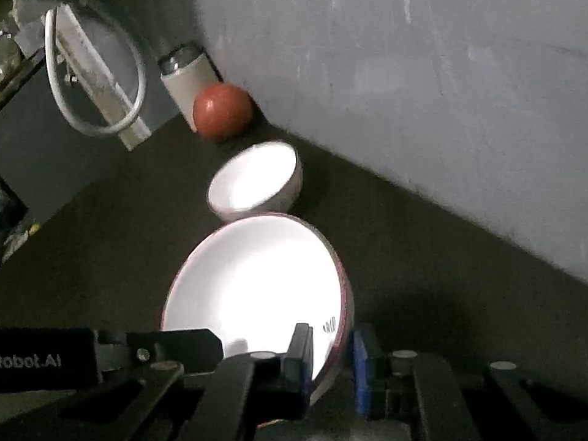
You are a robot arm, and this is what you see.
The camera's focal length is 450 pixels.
Question: Imagine arms parked at each side of the frame. Which arm, left or right, would need to stretch more to reach the white canister?
(1) left
(2) right
Answer: 2

Question: Which vertical edge of the frame is the closest one to the white canister, right or left?
(1) right
(2) left
Answer: 2

